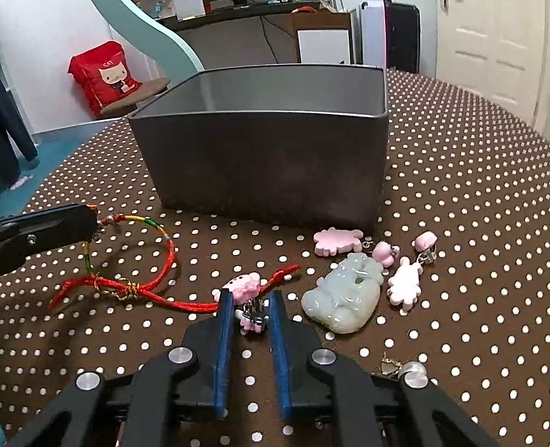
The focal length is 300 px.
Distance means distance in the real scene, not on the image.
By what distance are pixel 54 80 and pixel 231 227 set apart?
71.25 inches

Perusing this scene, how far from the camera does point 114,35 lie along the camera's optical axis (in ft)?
5.086

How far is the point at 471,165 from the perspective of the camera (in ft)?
0.652

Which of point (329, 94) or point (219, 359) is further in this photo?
point (329, 94)

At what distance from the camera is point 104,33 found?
4.826 ft

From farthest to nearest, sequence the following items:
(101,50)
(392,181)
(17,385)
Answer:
(101,50)
(392,181)
(17,385)

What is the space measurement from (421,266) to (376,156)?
0.197ft

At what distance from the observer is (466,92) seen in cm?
32.2

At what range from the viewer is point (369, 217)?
0.493 ft

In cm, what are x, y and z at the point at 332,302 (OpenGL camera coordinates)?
(2.5, -3.3, -12.3)

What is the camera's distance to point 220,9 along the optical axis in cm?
171.3

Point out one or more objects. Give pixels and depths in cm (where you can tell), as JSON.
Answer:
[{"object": "small pink cat charm", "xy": [247, 296], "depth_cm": 12.7}, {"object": "pale jade pendant", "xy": [342, 296], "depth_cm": 12.4}, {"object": "red cord bracelet", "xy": [133, 276]}]

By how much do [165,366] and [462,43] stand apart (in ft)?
7.126

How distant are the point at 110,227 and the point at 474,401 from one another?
23.2 centimetres

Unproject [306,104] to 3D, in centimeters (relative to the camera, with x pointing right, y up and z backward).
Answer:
(2.4, 8.8, -21.1)

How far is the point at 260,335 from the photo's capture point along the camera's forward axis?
0.404 ft

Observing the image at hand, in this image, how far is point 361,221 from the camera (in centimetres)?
15.3

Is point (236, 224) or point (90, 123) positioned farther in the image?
point (90, 123)
